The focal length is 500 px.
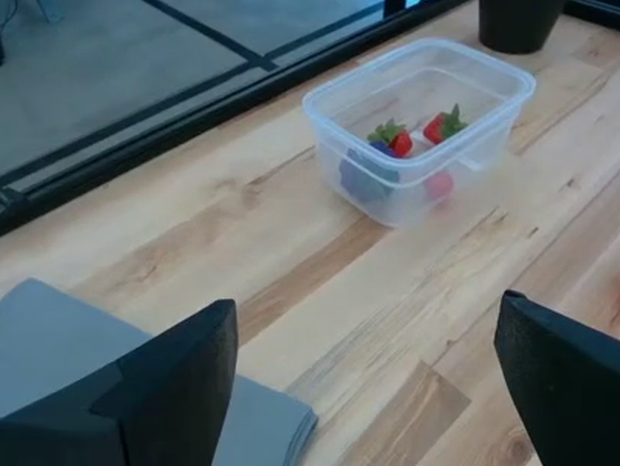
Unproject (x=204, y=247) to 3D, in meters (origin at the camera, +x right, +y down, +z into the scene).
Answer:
(-0.085, 0.012, 0.402)

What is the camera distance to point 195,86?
2.244 meters

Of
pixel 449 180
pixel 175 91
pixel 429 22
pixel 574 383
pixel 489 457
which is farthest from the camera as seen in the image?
pixel 175 91

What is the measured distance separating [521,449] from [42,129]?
2.221 metres

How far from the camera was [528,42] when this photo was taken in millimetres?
586

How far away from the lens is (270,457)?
27.3cm

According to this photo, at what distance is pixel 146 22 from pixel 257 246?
8.977 ft

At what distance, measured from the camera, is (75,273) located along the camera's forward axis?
387 millimetres

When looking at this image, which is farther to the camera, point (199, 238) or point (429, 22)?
point (429, 22)

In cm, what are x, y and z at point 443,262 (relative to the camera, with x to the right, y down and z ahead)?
(10.3, 2.3, 38.2)

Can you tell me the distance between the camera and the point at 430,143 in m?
0.479

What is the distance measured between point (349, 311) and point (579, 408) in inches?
11.09

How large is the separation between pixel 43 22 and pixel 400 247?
304.4 cm

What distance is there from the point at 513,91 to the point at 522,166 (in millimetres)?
78

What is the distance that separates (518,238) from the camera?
1.303 feet

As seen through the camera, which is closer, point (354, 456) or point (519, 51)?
point (354, 456)

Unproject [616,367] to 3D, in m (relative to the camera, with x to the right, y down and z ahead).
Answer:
(0.044, 0.019, 0.069)

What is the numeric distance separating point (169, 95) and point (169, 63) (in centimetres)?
29.3

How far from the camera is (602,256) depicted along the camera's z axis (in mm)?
380

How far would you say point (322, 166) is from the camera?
429 mm

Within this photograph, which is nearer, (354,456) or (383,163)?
(354,456)

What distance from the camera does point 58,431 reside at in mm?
48

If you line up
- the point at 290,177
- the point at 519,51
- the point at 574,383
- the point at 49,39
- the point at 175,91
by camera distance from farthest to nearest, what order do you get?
the point at 49,39, the point at 175,91, the point at 519,51, the point at 290,177, the point at 574,383
